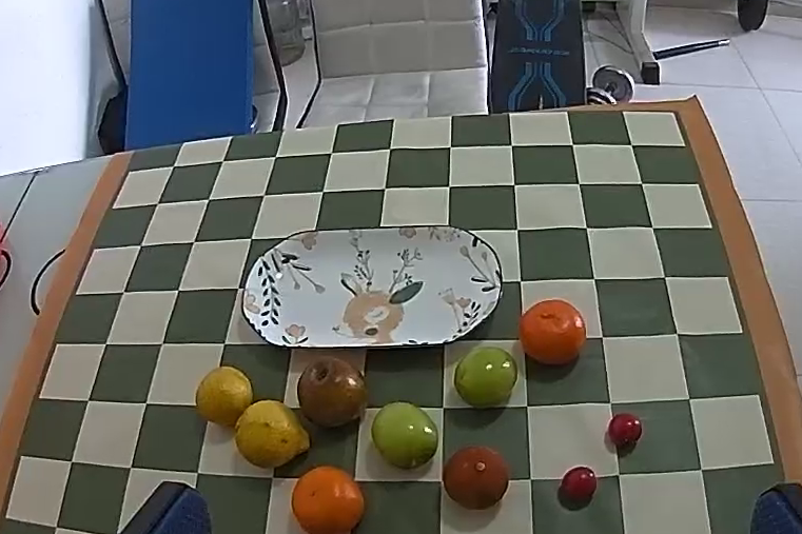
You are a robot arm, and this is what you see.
1. Which is wider in real life, the oval plate located at (340, 287) or the orange located at (324, 496)?
oval plate
2. In the wrist camera image, does the checkered cloth located at (587, 201) need to be moved right or left to be at the oval plate located at (340, 287)?
left
3. Is the checkered cloth located at (587, 201) at a larger or smaller distance from the camera than the orange located at (324, 496)? Say farther or closer.
farther
